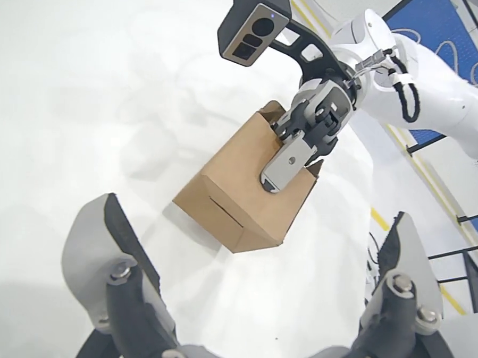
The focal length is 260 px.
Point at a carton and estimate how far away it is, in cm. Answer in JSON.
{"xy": [232, 193], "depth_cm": 18.0}
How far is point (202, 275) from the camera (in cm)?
24.6
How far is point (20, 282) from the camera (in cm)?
15.4
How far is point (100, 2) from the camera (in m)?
0.27
